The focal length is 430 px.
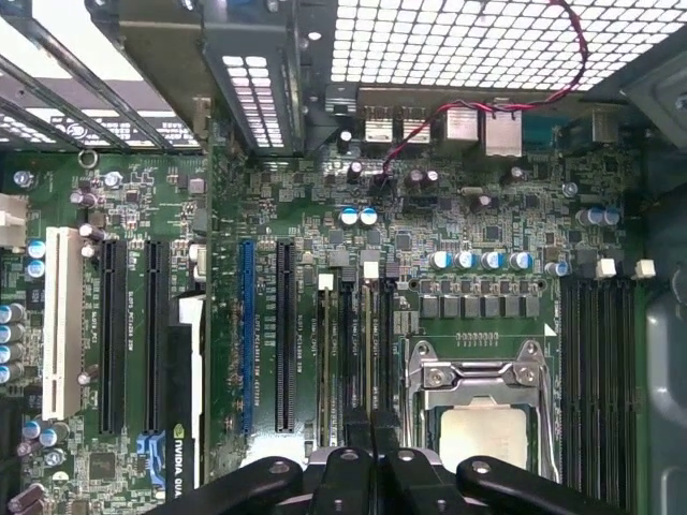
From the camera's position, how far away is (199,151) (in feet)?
0.68

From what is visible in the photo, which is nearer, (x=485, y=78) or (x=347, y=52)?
(x=347, y=52)

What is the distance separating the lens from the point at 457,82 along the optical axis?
0.571 feet

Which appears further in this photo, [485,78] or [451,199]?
[451,199]

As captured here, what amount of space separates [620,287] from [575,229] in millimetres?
37

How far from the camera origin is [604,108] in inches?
7.72

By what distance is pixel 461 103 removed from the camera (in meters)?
0.16

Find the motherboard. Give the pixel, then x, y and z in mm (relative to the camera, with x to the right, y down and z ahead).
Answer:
(323,247), at (-9, -8, 211)

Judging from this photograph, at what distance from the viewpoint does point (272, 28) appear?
0.336 feet

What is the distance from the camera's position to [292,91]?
0.14 m

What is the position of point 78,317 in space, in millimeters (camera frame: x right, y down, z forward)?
(-123, 25, 197)

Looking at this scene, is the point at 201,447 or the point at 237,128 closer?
the point at 201,447

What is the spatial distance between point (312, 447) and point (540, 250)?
0.497 feet

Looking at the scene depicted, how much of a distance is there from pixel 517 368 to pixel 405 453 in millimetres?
114

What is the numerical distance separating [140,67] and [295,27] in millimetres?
47

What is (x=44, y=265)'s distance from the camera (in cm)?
19.3

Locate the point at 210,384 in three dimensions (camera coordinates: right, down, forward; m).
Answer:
(-0.042, 0.039, 0.137)

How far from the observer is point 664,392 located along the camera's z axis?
214 mm
